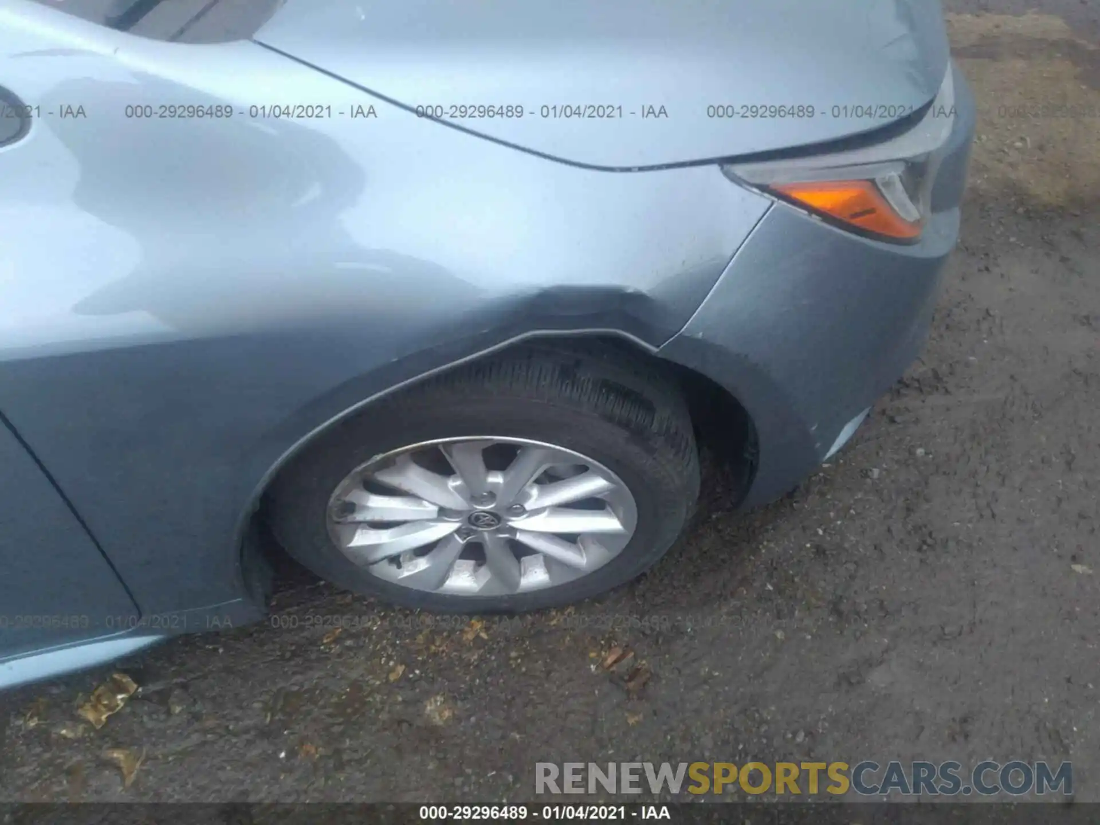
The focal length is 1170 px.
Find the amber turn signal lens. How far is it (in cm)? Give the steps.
Location: (852, 206)
Endpoints: (773, 184), (920, 229)
Size in the image = sqrt((920 - 773)**2 + (229 - 184)**2) = 154 px
Actual size ~ 19.1 cm
Depth = focal length * actual size / size in the image = 1170 * 19.1 / 154 = 145.1 cm
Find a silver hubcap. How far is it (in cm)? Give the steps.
Location: (482, 516)
Endpoints: (328, 516), (636, 514)
Size in the image = sqrt((636 - 328)**2 + (516 - 514)**2) = 308 px
Actual size ~ 44.7 cm
Depth = focal length * actual size / size in the image = 1170 * 44.7 / 308 = 169.8 cm
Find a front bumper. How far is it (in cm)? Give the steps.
Location: (822, 322)
Endpoints: (742, 504), (974, 105)
Size in the image = sqrt((974 - 742)**2 + (504 - 105)**2) = 462 px
Actual size ~ 59.7 cm
Depth = focal length * actual size / size in the image = 1170 * 59.7 / 462 = 151.2 cm
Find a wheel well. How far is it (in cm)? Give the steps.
Location: (700, 396)
Endpoints: (268, 480), (739, 405)
Size in the image = sqrt((739 - 268)**2 + (480 - 405)**2) = 477 px
Actual size ~ 70.0 cm
Depth = focal length * actual size / size in the image = 1170 * 70.0 / 477 = 171.7 cm
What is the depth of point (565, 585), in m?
1.83
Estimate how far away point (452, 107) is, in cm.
134.3
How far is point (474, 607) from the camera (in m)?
1.86
